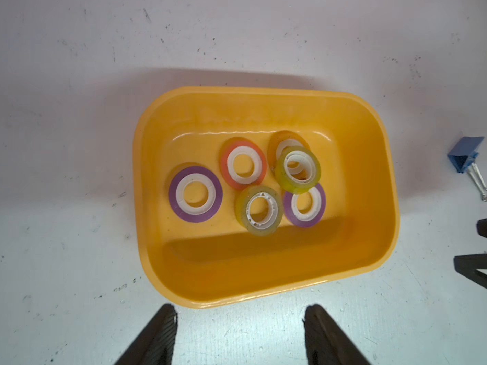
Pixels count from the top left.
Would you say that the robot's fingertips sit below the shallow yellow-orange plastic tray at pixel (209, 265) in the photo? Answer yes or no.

Yes.

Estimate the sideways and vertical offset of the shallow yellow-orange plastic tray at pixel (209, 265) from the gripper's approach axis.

You'd move 0.030 m to the left and 0.086 m down.

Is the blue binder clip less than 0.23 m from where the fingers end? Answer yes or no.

no

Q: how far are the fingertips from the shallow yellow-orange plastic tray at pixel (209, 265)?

0.147 m in a straight line.

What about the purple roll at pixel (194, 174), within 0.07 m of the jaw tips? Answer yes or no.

no

